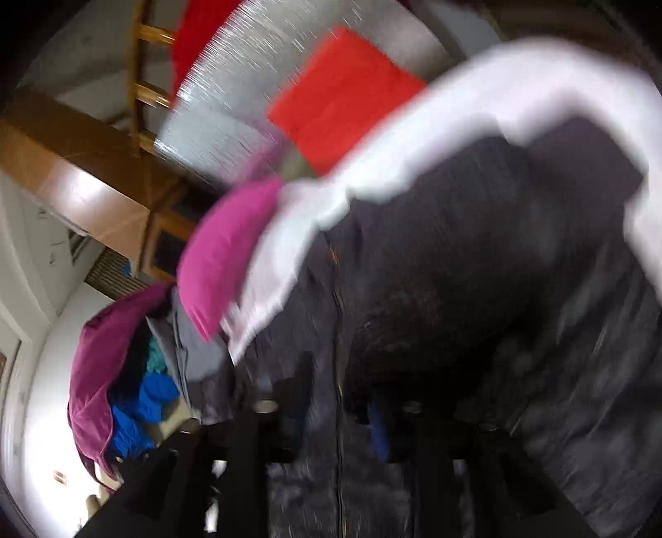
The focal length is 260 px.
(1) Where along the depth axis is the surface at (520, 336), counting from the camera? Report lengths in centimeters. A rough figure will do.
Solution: 12cm
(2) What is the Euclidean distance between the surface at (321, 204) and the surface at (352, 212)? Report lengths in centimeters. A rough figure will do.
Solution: 20cm
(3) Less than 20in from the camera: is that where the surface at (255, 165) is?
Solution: no
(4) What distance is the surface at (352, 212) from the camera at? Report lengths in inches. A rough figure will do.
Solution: 14in
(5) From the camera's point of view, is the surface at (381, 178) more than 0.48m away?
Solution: no
